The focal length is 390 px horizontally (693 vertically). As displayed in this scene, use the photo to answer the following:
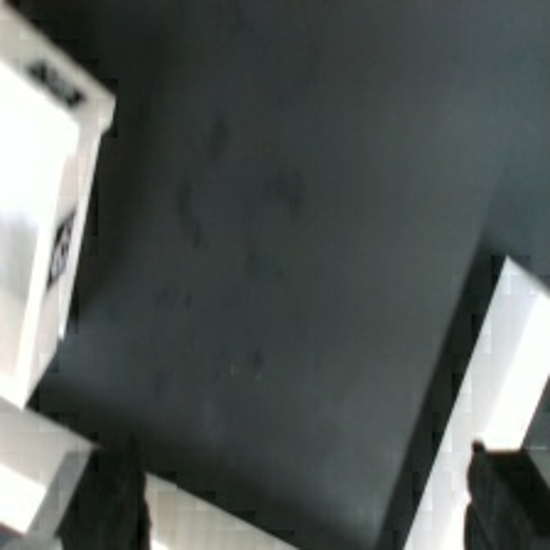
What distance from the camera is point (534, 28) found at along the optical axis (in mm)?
201

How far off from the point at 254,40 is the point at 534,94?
15.0 cm

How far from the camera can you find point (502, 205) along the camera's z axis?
21.9cm

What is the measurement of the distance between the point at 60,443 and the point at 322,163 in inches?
7.07

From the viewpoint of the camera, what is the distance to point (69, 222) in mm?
191

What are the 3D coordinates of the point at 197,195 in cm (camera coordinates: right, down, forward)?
(-4.4, -2.3, 21.2)

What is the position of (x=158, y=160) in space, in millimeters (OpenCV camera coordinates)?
(-64, -33, 207)

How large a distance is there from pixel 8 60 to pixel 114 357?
10.5cm

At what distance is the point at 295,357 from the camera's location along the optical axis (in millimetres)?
234

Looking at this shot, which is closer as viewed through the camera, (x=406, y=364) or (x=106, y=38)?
(x=106, y=38)

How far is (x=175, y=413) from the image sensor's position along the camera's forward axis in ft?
0.783

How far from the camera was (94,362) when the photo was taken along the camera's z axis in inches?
9.03

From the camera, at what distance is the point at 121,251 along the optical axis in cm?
21.6

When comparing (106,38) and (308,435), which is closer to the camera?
(106,38)

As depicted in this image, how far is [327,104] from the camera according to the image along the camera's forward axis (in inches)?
8.05

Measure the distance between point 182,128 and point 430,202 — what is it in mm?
138

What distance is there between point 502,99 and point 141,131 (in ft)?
0.628

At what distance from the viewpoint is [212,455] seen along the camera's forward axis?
24.6 cm

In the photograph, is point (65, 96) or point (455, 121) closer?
point (65, 96)

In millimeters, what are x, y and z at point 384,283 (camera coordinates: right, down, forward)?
(61, 4, 226)

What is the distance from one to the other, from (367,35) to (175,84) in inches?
3.90
